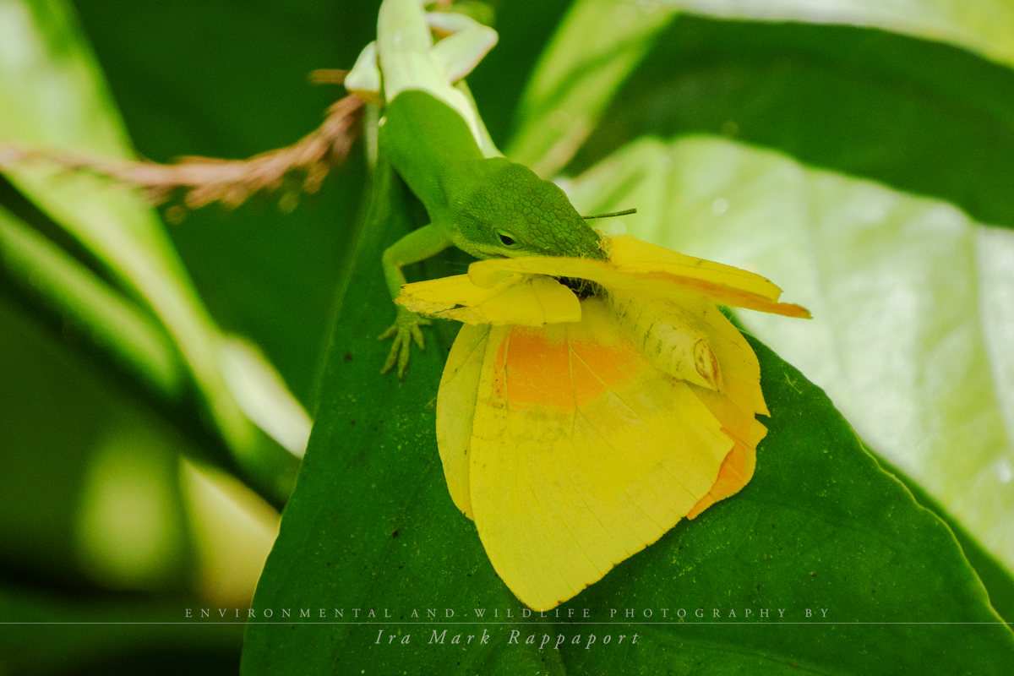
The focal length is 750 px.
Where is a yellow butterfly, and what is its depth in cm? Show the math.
Position in the image: (593, 403)
Opposite edges: (481, 537), (711, 264)
Size in pixels = √((711 - 481)² + (537 - 264)²) = 357 px
True size ≈ 3.8 cm
Distance from the camera = focal length · true size / size in pixels = 750 · 3.8 / 357 = 8.0 cm
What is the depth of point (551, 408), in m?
0.082
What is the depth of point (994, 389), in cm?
11.4
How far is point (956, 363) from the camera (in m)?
0.115
